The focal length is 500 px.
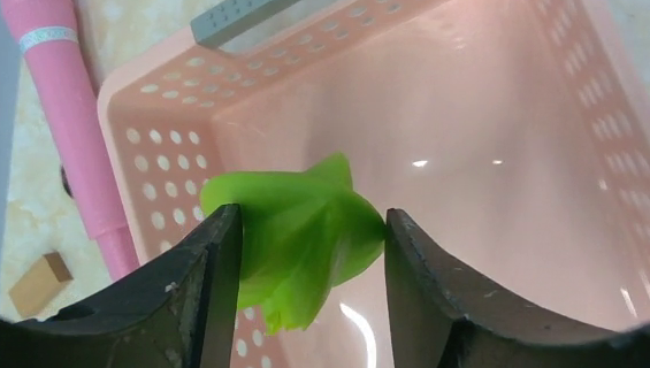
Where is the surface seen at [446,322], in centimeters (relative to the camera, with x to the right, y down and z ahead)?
(1.8, 2.1, 7.6)

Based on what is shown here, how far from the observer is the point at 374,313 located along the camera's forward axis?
27.5 centimetres

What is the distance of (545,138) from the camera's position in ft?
0.785

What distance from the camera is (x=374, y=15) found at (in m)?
0.240

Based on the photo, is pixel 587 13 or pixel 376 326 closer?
pixel 587 13

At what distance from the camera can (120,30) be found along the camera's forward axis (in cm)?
33.1

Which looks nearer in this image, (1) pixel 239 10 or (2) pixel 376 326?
(1) pixel 239 10

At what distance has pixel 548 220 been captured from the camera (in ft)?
0.789

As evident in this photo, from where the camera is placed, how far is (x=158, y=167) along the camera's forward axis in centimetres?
25.0

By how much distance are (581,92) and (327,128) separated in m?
0.127

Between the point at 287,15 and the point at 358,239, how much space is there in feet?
0.493

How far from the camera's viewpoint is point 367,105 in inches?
10.63

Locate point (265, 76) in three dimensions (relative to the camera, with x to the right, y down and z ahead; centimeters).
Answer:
(-3.3, -6.0, 27.1)

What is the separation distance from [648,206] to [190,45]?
7.55 inches

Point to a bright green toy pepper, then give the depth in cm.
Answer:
(292, 239), 13.3 cm

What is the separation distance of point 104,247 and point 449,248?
210 mm

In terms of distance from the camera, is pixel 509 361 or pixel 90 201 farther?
pixel 90 201

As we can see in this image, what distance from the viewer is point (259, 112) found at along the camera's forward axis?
0.294 meters
